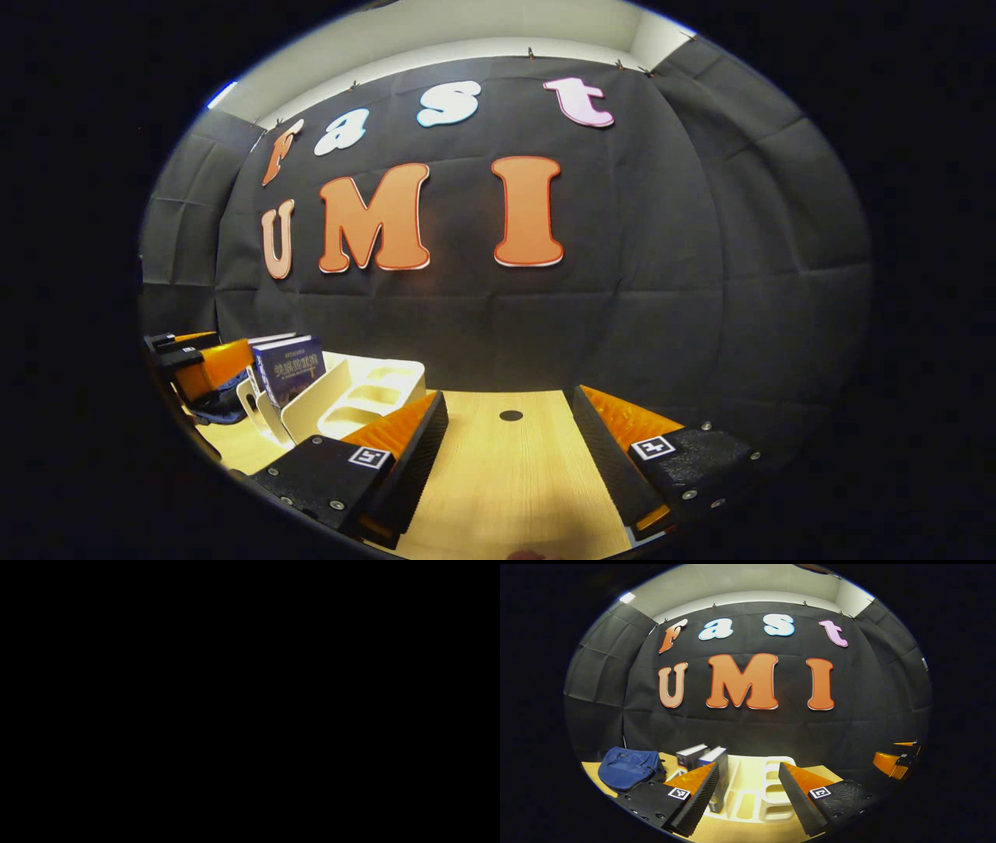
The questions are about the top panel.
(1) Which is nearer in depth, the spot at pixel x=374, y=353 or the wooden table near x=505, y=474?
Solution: wooden table near x=505, y=474
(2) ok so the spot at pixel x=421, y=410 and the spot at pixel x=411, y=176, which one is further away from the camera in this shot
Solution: spot at pixel x=411, y=176
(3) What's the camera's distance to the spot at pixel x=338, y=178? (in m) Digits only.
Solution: 0.567
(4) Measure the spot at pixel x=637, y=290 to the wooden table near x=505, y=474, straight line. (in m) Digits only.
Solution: 0.551
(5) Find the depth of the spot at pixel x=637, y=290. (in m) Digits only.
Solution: 0.570
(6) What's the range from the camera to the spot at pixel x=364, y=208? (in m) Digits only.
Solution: 0.567
